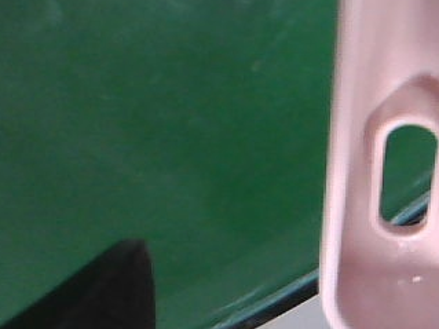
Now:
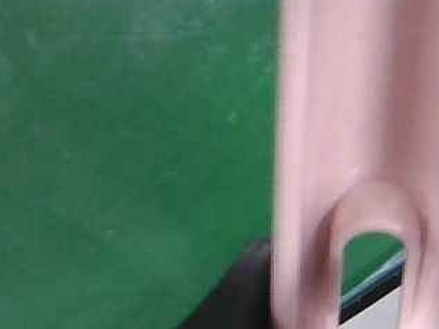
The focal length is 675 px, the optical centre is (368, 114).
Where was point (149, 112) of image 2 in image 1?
[180, 59]
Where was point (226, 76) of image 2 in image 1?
[251, 28]
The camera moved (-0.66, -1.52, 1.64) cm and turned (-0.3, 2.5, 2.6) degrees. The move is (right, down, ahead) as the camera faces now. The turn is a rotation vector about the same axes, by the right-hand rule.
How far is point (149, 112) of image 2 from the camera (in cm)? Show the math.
In image 1: (180, 59)
Lens distortion: small
With the camera's turn undone = (180, 59) rotated by (0.3, -2.5, -2.6) degrees = (145, 64)
Parallax in y = 64 - 112 = -48 px
Pixels from centre = 64 - 114 = -50 px
Depth = (focal length · move down - pixels from centre · move ahead) / parallax = (675 · (-1.52) - (-50) · 1.64) / (-48) = (-1026 - (-82)) / (-48) = -944 / (-48) = 19.7 cm
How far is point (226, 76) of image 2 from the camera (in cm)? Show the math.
In image 1: (251, 28)
Lens distortion: small
With the camera's turn undone = (251, 28) rotated by (0.3, -2.5, -2.6) degrees = (216, 30)
Parallax in y = 30 - 76 = -46 px
Pixels from centre = 30 - 114 = -84 px
Depth = (focal length · move down - pixels from centre · move ahead) / parallax = (675 · (-1.52) - (-84) · 1.64) / (-46) = (-1026 - (-137.76)) / (-46) = -888.24 / (-46) = 19.3 cm
